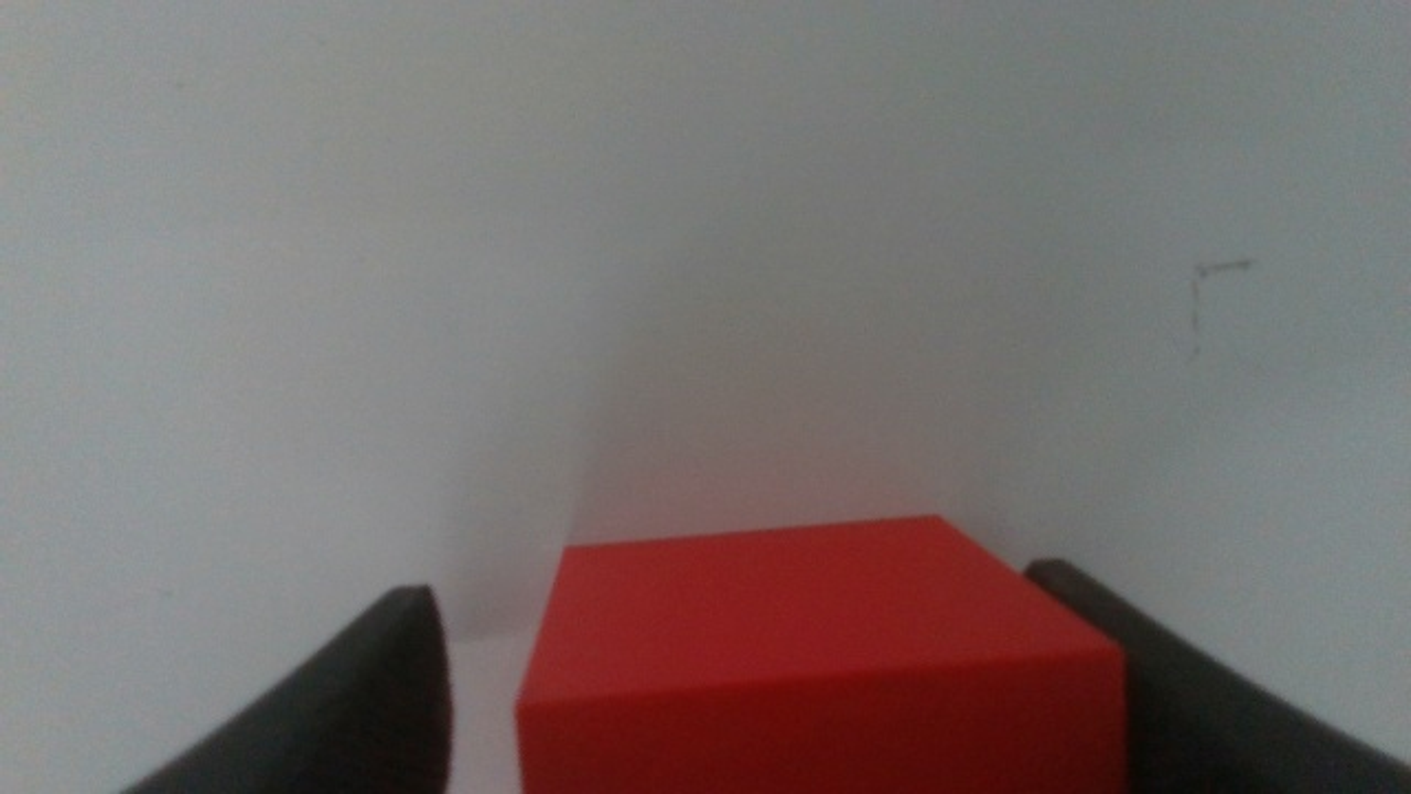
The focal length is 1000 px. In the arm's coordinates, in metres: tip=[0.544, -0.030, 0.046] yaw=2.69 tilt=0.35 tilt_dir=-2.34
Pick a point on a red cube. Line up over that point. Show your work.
Red cube: pixel (814, 649)
Where the gripper would land: (738, 657)
Offset right in the image ≈ 0.005 m
Offset up in the image ≈ 0.007 m
Image right, in the arm's axes = (cos(yaw), sin(yaw)) = (cos(2.69), sin(2.69)) = (-0.900, 0.436)
Image up, in the arm's axes = (-sin(yaw), cos(yaw)) = (-0.436, -0.900)
Move = offset right × image right + offset up × image up = 0.005 × (-0.900, 0.436) + 0.007 × (-0.436, -0.900) = (-0.008, -0.004) m
Target = tip + move = (0.544, -0.030) + (-0.008, -0.004) = (0.536, -0.034) m
Length of the move = √((-0.008)² + (-0.004)²) = 0.009 m
Lined up before moving (within 0.02 m)? 0.009 < 0.02, so yes
